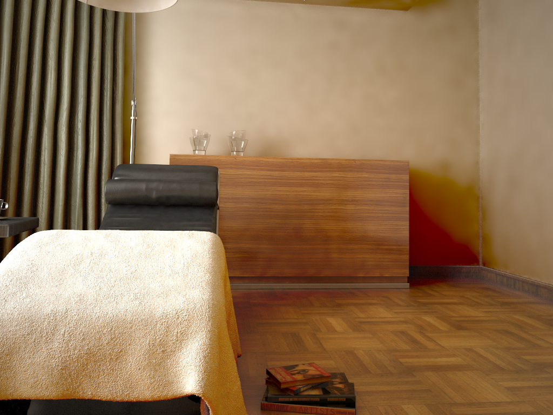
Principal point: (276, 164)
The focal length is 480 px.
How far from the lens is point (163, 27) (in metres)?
3.68

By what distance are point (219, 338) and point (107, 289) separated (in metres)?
0.31

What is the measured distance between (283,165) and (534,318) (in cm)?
173

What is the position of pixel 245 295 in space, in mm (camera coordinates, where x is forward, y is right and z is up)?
(3018, -193, -827)

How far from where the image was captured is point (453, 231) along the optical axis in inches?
152

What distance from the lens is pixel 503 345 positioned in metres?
2.09

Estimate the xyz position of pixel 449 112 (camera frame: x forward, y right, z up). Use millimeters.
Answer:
(3919, 1422, 430)

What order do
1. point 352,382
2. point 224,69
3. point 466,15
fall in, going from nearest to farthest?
point 352,382, point 224,69, point 466,15

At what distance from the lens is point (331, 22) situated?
384 cm

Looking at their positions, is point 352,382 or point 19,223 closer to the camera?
point 352,382

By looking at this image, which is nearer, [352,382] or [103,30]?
[352,382]

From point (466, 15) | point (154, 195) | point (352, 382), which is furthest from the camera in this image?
point (466, 15)

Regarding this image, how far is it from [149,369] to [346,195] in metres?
2.40

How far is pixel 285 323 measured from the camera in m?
2.38

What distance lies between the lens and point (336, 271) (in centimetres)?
328

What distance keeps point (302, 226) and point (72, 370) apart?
2307 mm

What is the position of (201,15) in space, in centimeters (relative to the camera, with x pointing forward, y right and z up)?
(372, -59, 116)

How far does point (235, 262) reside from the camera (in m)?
3.20

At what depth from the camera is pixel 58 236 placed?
1.45 metres

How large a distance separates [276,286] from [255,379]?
5.21ft

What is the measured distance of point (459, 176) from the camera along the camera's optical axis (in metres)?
3.89

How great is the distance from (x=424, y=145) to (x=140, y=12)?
2605 mm

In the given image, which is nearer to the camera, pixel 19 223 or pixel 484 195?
pixel 19 223
